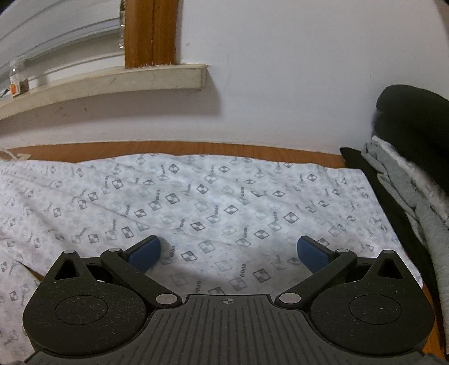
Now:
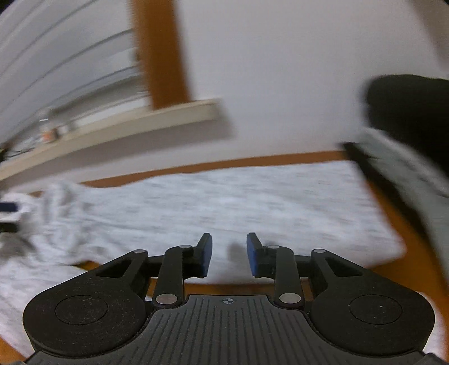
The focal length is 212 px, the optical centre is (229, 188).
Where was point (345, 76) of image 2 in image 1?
[358, 72]
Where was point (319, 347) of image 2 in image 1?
on the gripper
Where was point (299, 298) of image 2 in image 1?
on the gripper
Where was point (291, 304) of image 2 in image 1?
on the gripper
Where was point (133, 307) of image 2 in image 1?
on the gripper
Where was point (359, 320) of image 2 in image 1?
on the gripper
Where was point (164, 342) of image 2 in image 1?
on the gripper
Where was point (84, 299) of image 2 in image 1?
on the gripper
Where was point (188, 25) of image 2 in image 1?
out of view
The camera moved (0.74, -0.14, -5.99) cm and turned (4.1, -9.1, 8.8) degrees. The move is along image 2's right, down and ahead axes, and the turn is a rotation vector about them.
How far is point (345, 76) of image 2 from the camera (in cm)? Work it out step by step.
Same point in image 1: (358, 72)
Lens distortion: too large to triangulate
Depth ≈ 27.5 cm
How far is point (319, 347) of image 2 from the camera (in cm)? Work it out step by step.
Same point in image 1: it moves with the camera, so can't triangulate
Depth ≈ 3.6 cm
